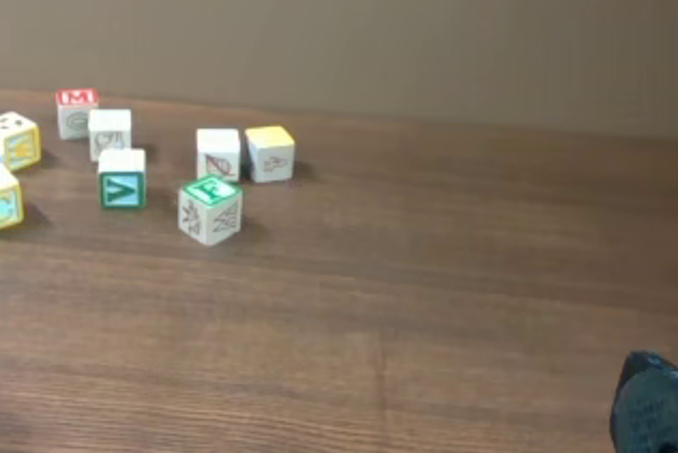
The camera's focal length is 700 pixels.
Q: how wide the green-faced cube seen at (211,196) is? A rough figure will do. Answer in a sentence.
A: I'd put it at 0.04 m.
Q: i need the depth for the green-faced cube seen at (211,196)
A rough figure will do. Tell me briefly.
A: 0.43 m from the camera.
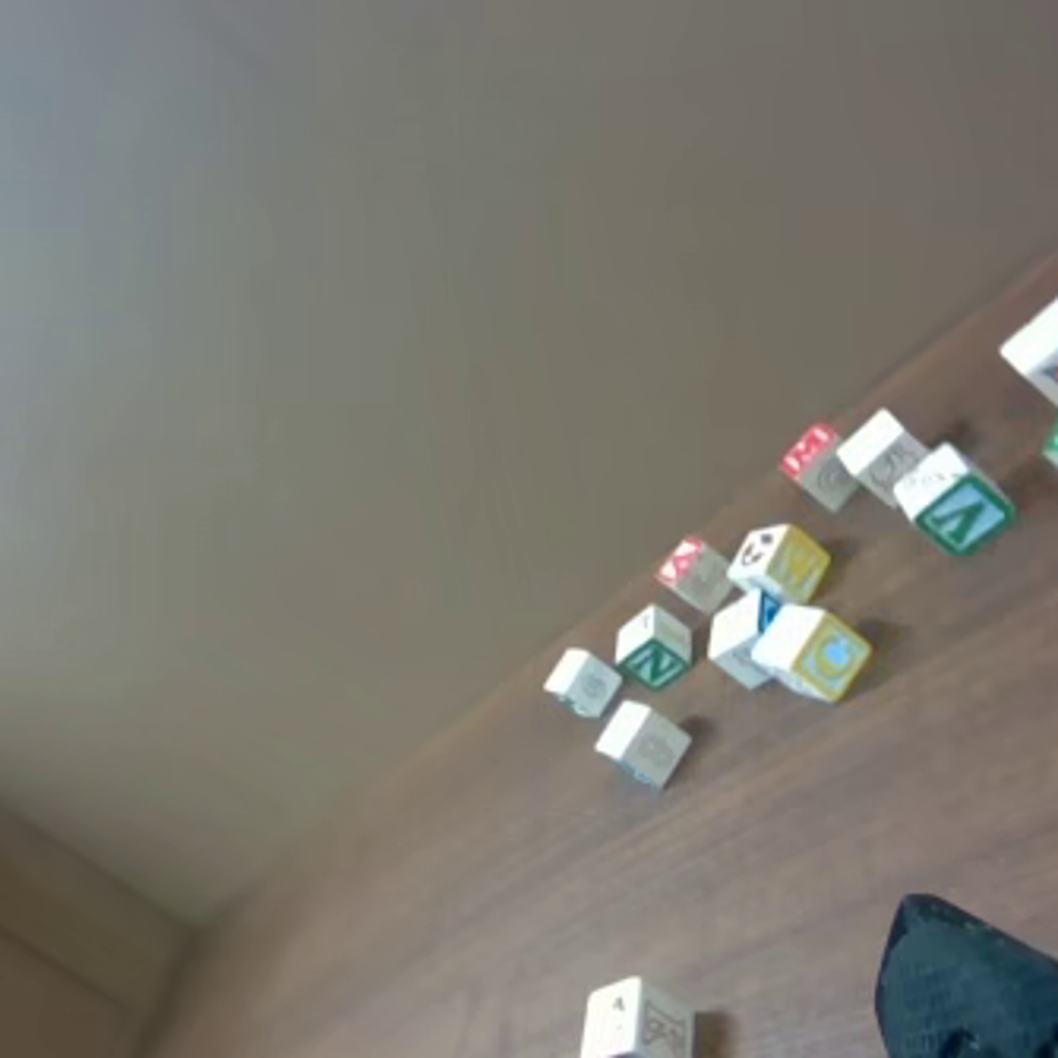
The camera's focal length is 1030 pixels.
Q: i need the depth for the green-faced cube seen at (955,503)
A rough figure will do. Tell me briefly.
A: 0.42 m from the camera.
